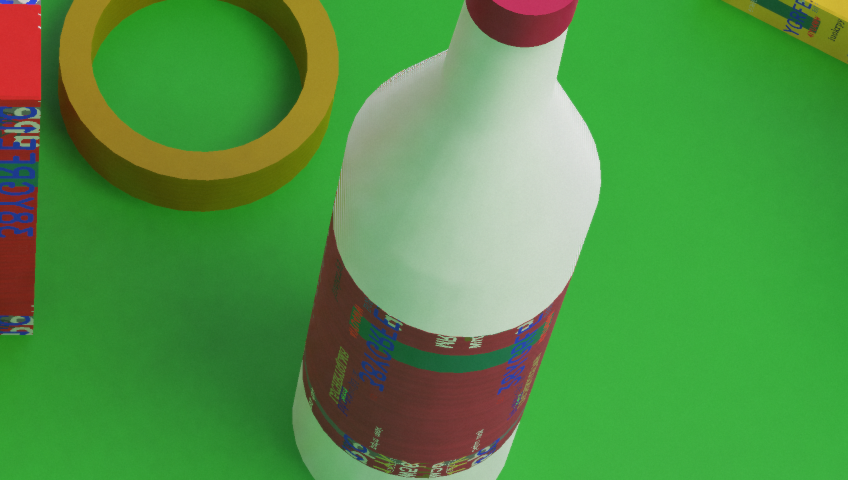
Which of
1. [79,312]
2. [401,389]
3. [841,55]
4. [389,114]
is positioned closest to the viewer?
[389,114]

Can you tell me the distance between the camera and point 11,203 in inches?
42.08

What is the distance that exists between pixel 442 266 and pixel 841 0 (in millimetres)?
305

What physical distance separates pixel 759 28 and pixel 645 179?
0.260ft

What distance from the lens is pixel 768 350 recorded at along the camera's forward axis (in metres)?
1.189

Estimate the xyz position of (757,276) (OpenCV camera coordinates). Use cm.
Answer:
(11.8, 1.3, 120.1)

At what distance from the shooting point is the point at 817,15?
1.228 m

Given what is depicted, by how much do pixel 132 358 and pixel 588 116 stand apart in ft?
0.627

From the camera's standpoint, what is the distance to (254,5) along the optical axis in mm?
1219

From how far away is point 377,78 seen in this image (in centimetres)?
121.9

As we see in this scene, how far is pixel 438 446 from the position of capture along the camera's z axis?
1.085 metres

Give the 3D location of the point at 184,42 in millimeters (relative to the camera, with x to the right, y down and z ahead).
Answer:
(-86, -71, 1216)

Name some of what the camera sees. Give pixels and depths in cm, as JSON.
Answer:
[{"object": "bottle", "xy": [447, 255], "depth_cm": 97.2}]

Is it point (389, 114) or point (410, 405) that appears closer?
point (389, 114)

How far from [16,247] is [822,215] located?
0.300 meters

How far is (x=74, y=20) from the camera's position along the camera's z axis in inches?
46.76

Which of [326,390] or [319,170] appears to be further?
[319,170]

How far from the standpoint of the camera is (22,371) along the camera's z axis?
1.152 metres
